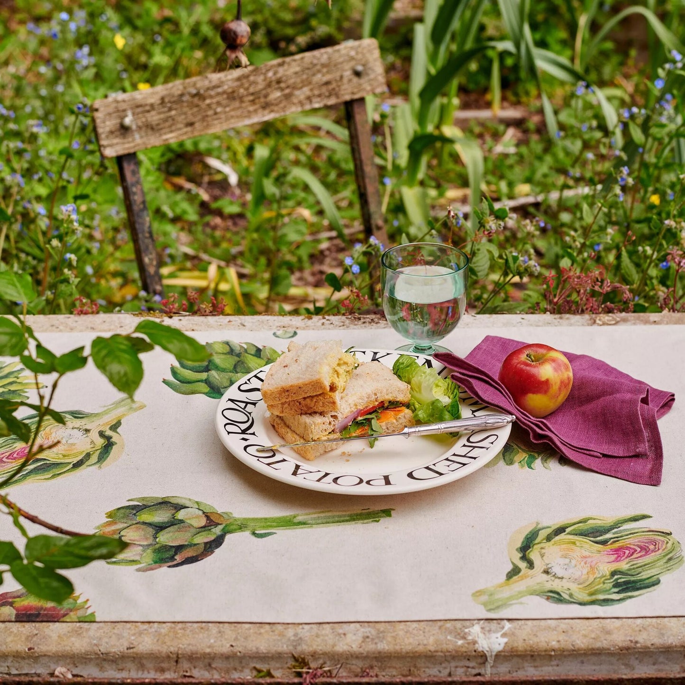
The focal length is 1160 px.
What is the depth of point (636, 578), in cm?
91.2
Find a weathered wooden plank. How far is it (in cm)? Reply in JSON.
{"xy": [238, 98], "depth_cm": 160.6}
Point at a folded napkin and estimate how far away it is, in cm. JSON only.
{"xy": [585, 414], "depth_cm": 108.5}
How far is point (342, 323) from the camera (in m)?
1.299
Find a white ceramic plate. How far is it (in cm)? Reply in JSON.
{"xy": [356, 455], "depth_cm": 102.3}
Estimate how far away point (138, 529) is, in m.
0.962
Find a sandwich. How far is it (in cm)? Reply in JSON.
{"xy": [353, 414], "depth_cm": 103.0}
